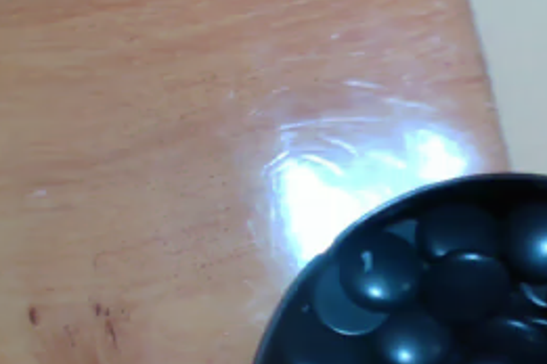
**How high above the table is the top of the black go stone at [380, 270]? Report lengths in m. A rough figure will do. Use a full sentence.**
Measured up from the table, the highest point of the black go stone at [380, 270] is at 0.04 metres.

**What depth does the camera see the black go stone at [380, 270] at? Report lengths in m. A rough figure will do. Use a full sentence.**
The black go stone at [380, 270] is at a depth of 0.24 metres.

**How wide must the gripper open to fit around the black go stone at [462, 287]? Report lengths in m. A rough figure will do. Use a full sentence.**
Measured across, the black go stone at [462, 287] comes to 0.02 metres.

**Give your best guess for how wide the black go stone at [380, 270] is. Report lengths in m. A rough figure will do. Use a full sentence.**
In reality, the black go stone at [380, 270] is 0.02 metres wide.

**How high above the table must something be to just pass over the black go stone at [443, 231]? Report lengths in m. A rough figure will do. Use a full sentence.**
Measured up from the table, the highest point of the black go stone at [443, 231] is at 0.04 metres.

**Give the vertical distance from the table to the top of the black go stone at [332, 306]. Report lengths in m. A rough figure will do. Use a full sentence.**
Measured up from the table, the highest point of the black go stone at [332, 306] is at 0.04 metres.

